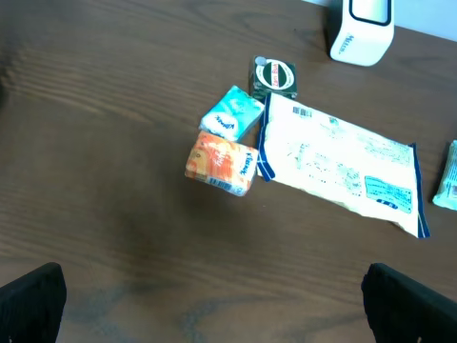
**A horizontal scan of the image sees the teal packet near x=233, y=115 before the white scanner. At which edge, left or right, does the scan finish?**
right

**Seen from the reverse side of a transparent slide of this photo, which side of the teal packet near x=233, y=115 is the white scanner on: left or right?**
left

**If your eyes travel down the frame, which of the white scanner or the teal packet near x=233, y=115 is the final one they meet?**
the teal packet

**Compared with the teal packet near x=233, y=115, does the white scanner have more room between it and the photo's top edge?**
no

